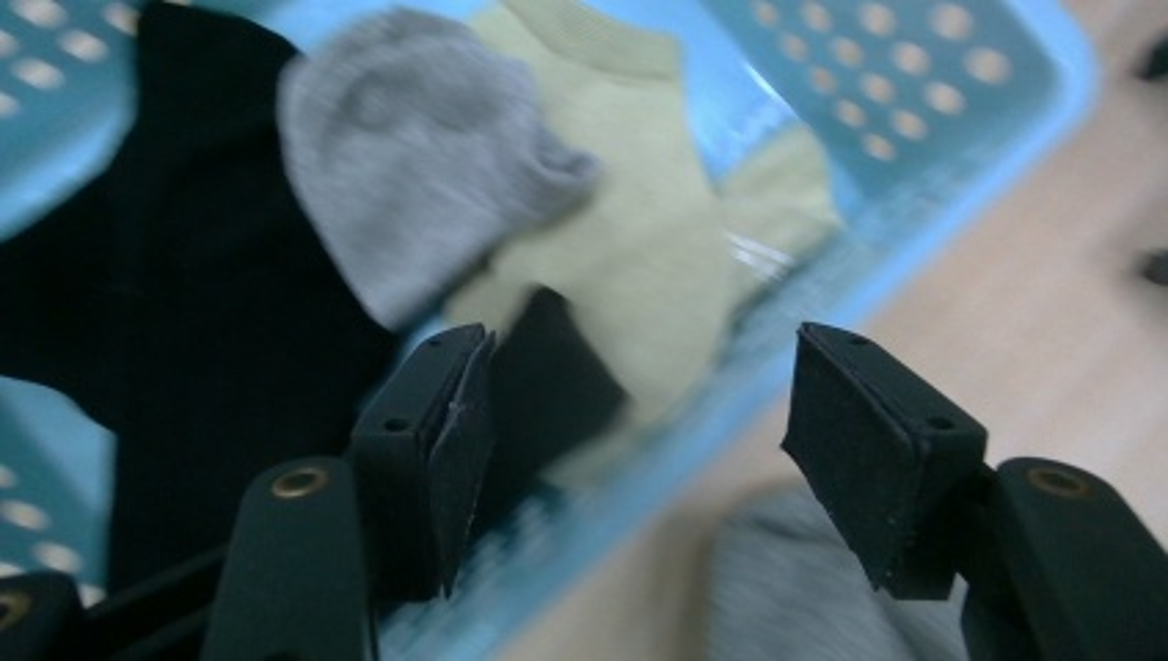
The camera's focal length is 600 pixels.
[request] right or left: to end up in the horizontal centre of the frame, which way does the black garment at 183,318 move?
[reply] right
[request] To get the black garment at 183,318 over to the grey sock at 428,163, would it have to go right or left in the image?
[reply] right
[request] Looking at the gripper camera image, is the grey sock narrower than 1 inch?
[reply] no
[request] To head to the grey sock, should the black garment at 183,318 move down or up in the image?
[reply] up
